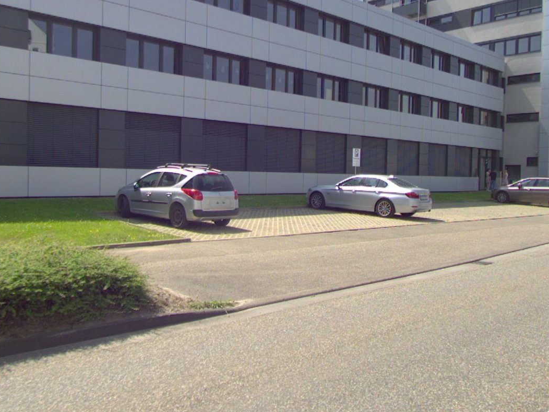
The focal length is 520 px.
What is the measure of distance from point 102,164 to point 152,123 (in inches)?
115

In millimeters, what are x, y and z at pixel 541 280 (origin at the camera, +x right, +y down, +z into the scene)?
(4129, 1106, 8637)

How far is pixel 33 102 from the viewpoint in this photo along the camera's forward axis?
17.7 m

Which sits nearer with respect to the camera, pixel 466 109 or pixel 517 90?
pixel 466 109

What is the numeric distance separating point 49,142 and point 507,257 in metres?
15.2

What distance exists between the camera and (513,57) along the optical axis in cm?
4762

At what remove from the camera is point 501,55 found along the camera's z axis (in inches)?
1742

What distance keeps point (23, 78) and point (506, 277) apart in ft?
52.5

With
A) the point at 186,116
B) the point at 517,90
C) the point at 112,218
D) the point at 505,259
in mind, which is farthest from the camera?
the point at 517,90

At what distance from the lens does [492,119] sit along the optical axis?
45517mm

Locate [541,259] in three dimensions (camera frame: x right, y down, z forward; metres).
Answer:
(5.27, 1.01, 10.99)

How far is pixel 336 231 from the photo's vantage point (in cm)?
1408

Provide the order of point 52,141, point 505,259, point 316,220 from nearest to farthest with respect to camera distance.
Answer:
point 505,259, point 316,220, point 52,141

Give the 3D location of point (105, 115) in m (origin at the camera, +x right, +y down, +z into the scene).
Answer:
(-6.66, -3.44, 19.73)

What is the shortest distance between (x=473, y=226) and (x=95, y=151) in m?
13.7

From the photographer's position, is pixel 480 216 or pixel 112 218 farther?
pixel 480 216

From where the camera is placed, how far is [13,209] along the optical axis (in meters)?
13.7

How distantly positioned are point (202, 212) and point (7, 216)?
192 inches

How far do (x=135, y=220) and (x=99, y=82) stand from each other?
25.5 ft

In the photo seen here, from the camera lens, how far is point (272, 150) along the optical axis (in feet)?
87.2

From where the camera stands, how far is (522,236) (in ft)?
49.5

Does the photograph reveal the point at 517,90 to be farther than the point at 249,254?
Yes

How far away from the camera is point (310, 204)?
2134cm
